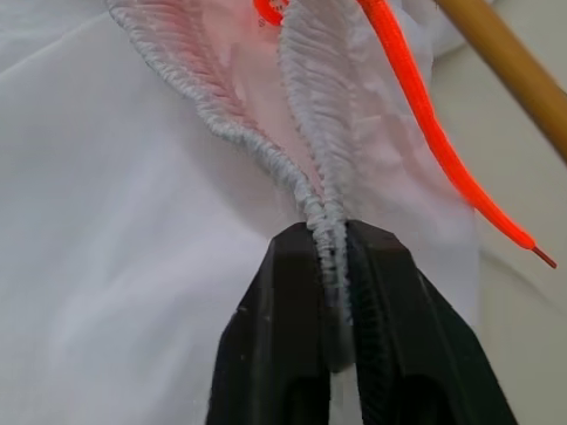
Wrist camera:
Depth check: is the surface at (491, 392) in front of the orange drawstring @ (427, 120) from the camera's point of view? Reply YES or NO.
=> YES
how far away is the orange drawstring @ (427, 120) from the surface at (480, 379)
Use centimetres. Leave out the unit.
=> 7.5
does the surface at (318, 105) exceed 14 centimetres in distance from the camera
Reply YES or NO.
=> NO
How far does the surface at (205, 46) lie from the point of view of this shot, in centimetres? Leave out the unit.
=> 13.7
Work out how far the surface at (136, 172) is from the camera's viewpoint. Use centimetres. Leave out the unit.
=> 15.3
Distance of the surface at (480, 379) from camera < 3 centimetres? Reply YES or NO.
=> NO
